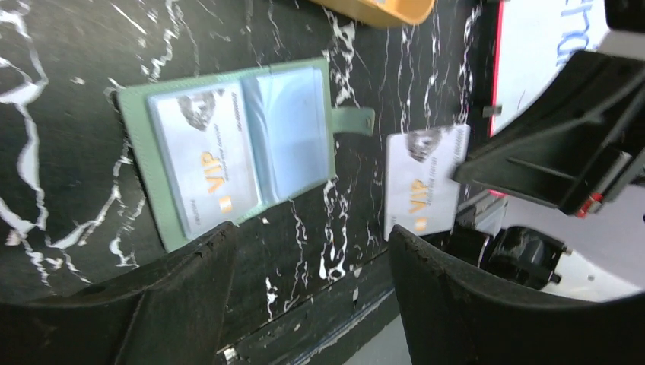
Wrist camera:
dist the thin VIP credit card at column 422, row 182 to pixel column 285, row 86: 0.117 metres
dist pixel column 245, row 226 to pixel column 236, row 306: 0.068 metres
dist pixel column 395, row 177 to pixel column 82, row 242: 0.187 metres
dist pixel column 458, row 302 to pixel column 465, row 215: 0.551 metres
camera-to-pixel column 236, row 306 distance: 0.264 metres
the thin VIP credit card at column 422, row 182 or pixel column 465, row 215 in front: the thin VIP credit card at column 422, row 182
